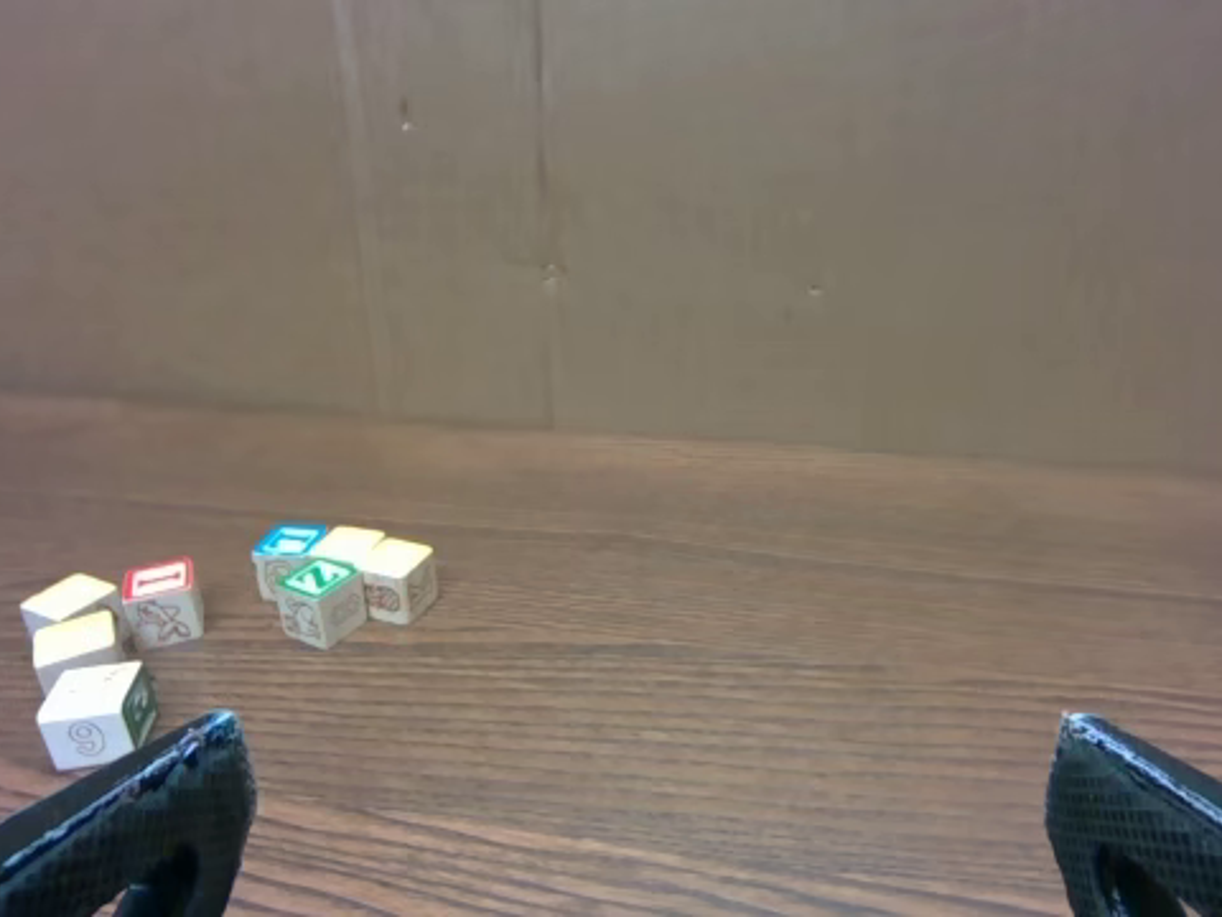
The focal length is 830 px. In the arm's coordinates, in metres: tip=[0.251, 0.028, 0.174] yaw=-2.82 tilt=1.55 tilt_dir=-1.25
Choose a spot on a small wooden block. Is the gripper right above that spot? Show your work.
Small wooden block: at (100, 711)
Where the gripper would land: below the image
Gap right in the image ≈ -0.215 m
Gap up in the image ≈ 0.178 m
Image right, in the arm's axes = (cos(yaw), sin(yaw)) = (cos(-2.82), sin(-2.82)) = (-0.949, -0.316)
Image up, in the arm's axes = (-sin(yaw), cos(yaw)) = (0.316, -0.949)
Move = gap right · image right + gap up · image up = -0.215 · (-0.949, -0.316) + 0.178 · (0.316, -0.949) = (0.260, -0.101) m
Goal = tip + move = (0.251, 0.028) + (0.260, -0.101) = (0.511, -0.073) m
Distance to move = √(0.260² + (-0.101)²) = 0.279 m
Lined up (within 0.02 m)? 0.279 ≥ 0.02, so no
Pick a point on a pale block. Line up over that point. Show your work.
Pale block: at (400, 564)
Where the gripper would land: below the image
Gap right in the image ≈ -0.123 m
Gap up in the image ≈ 0.282 m
Image right, in the arm's axes = (cos(yaw), sin(yaw)) = (cos(-2.82), sin(-2.82)) = (-0.949, -0.316)
Image up, in the arm's axes = (-sin(yaw), cos(yaw)) = (0.316, -0.949)
Move = gap right · image right + gap up · image up = -0.123 · (-0.949, -0.316) + 0.282 · (0.316, -0.949) = (0.206, -0.229) m
Goal = tip + move = (0.251, 0.028) + (0.206, -0.229) = (0.457, -0.201) m
Distance to move = √(0.206² + (-0.229)²) = 0.308 m
Lined up already (within 0.02 m)? 0.308 ≥ 0.02, so no
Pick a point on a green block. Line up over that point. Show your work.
Green block: at (314, 582)
Where the gripper would land: below the image
Gap right in the image ≈ -0.160 m
Gap up in the image ≈ 0.265 m
Image right, in the arm's axes = (cos(yaw), sin(yaw)) = (cos(-2.82), sin(-2.82)) = (-0.949, -0.316)
Image up, in the arm's axes = (-sin(yaw), cos(yaw)) = (0.316, -0.949)
Move = gap right · image right + gap up · image up = -0.160 · (-0.949, -0.316) + 0.265 · (0.316, -0.949) = (0.236, -0.201) m
Goal = tip + move = (0.251, 0.028) + (0.236, -0.201) = (0.487, -0.173) m
Distance to move = √(0.236² + (-0.201)²) = 0.310 m
Lined up already (within 0.02 m)? 0.310 ≥ 0.02, so no
